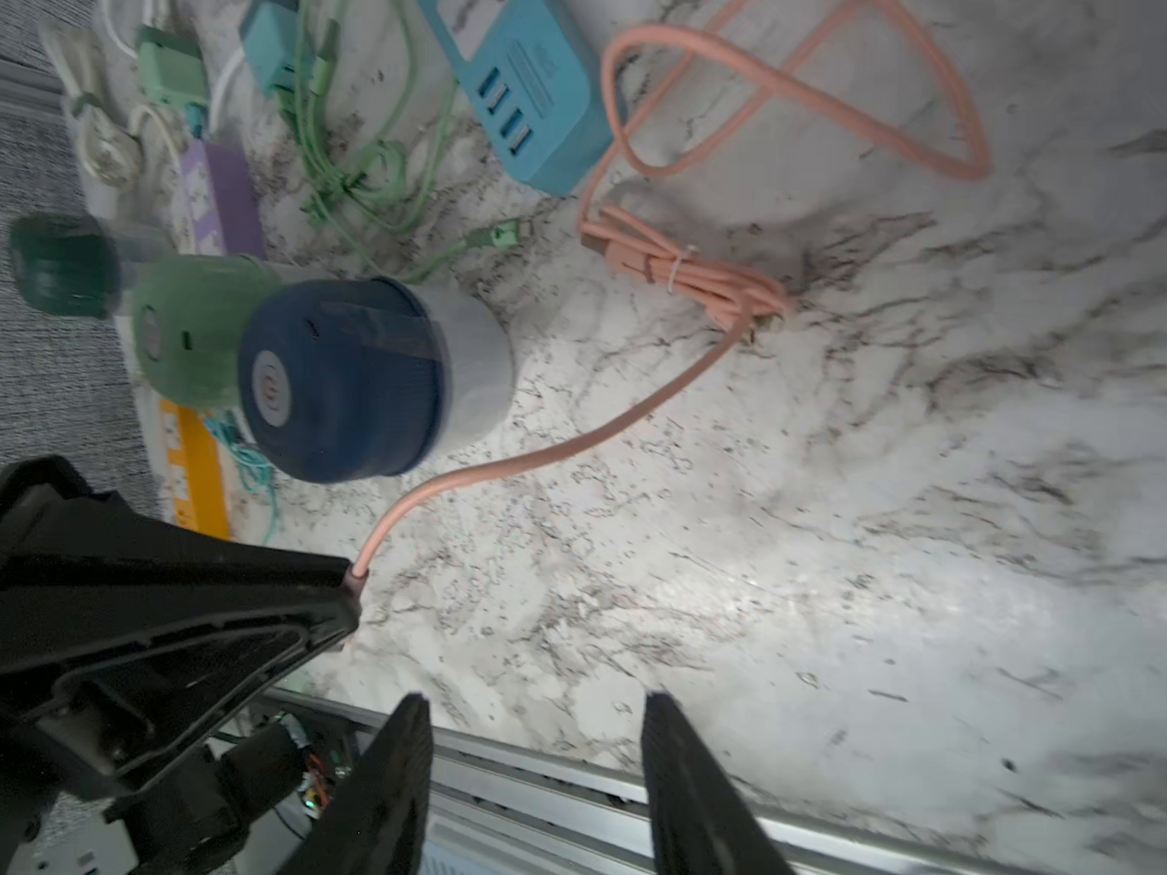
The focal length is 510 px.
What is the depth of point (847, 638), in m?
0.20
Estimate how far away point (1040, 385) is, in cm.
15.9
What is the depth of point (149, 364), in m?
0.30
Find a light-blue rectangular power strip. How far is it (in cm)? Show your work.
Pixel: (522, 61)
Edge pixels: (472, 103), (586, 44)
Size in pixels = sqrt((586 - 472)^2 + (103 - 44)^2) = 128 px
Physical size ≈ 5.6 cm
Distance from the camera = focal length * physical size / size in pixels = 510 * 5.6 / 128 = 22.3 cm
